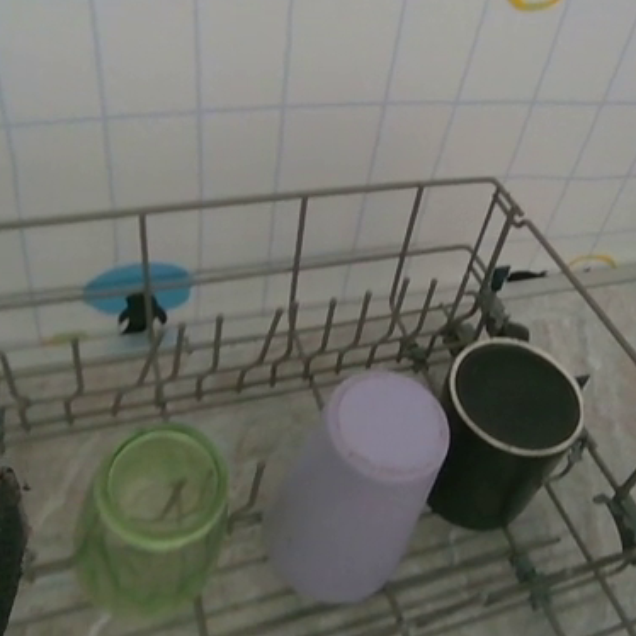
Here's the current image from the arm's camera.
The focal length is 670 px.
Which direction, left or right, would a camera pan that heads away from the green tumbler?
Right
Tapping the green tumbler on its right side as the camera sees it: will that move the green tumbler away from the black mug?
Yes
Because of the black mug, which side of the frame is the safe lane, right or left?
Left
